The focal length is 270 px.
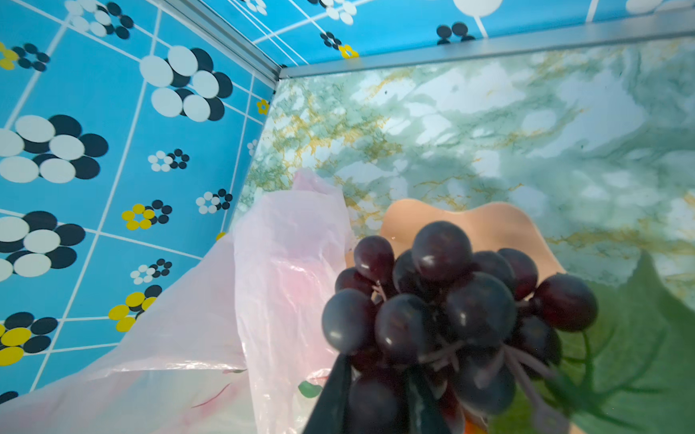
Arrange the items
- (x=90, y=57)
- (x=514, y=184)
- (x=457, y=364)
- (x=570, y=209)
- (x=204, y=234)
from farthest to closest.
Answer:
(x=204, y=234) > (x=90, y=57) > (x=514, y=184) > (x=570, y=209) > (x=457, y=364)

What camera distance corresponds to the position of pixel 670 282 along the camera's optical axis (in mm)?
167

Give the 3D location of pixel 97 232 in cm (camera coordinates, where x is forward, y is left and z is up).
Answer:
(50.8, 42.7, -2.4)

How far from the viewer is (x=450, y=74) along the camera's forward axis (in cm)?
31.5

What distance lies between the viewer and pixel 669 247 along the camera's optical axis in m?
0.171

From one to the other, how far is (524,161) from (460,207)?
7.2 cm

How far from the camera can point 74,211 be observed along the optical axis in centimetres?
48.3

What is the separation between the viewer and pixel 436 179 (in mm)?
299

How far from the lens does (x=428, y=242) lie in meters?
0.083

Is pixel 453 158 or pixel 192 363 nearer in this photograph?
pixel 192 363

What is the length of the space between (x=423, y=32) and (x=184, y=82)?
0.452 m

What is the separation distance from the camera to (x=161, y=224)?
570 mm

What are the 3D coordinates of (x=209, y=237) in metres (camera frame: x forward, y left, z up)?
(0.641, 0.307, -0.043)

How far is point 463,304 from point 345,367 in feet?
0.133

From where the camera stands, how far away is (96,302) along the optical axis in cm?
53.0

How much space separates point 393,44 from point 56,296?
666 mm

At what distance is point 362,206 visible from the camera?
36.1 cm

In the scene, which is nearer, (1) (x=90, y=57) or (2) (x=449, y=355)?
(2) (x=449, y=355)

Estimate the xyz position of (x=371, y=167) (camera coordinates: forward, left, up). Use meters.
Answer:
(0.366, -0.036, 0.064)

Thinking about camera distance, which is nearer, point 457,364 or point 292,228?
point 457,364

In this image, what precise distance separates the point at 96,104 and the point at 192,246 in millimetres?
281

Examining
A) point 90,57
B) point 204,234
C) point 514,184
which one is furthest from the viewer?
point 204,234

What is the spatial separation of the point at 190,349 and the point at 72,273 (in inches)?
16.86
